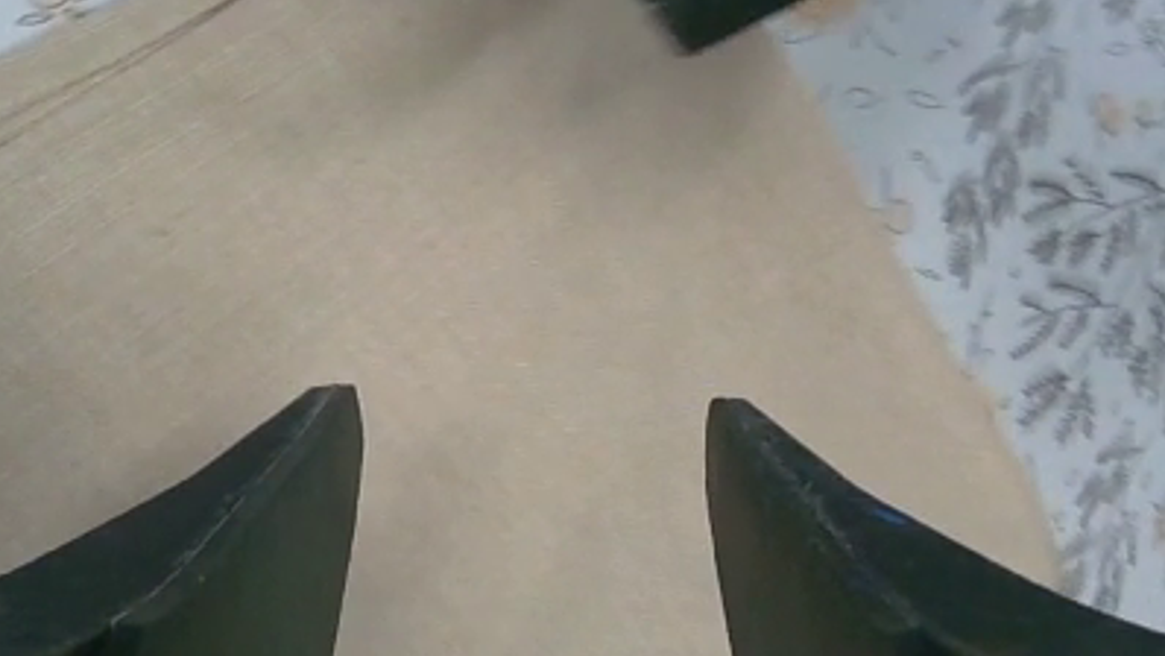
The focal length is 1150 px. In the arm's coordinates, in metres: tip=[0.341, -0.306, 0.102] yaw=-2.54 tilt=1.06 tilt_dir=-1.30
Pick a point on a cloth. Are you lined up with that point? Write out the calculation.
Cloth: pixel (396, 150)
Where the gripper would land if lowered straight down: (305, 407)
Error right in the image ≈ 0.018 m
Error up in the image ≈ 0.052 m
Image right, in the arm's axes = (cos(yaw), sin(yaw)) = (cos(-2.54), sin(-2.54)) = (-0.824, -0.566)
Image up, in the arm's axes = (-sin(yaw), cos(yaw)) = (0.566, -0.824)
Move = error right · image right + error up · image up = 0.018 · (-0.824, -0.566) + 0.052 · (0.566, -0.824) = (0.015, -0.053) m
Target = tip + move = (0.341, -0.306) + (0.015, -0.053) = (0.356, -0.359) m
Distance to move = √(0.015² + (-0.053)²) = 0.055 m
Lined up (within 0.02 m)? 0.055 ≥ 0.02, so no
